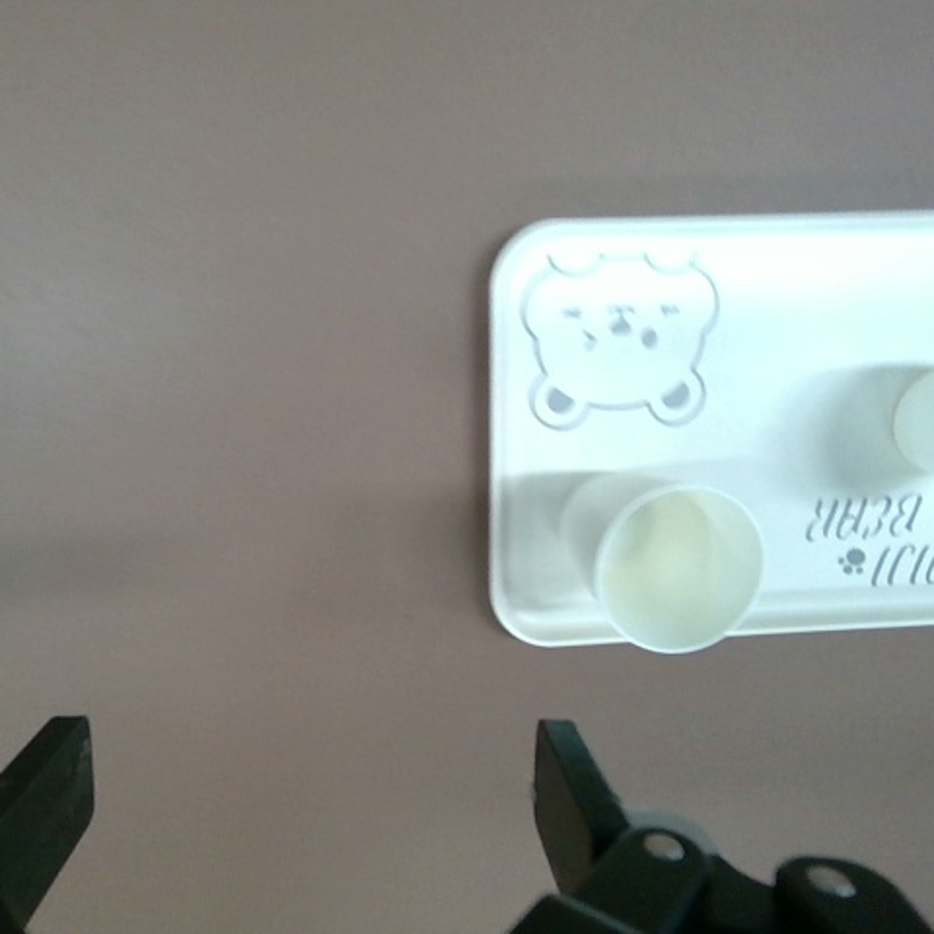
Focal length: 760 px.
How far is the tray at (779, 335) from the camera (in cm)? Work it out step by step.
Actual span ≈ 21.9 cm
Edge pixels: (491, 434), (890, 425)
Apparent span = √((890 − 491)² + (434 − 425)²) = 399 px
Depth = focal length × actual span ÷ apparent span = 760 × 21.9 ÷ 399 = 41.7 cm
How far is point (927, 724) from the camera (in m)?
0.442
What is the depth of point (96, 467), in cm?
39.1
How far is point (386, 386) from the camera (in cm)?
39.0
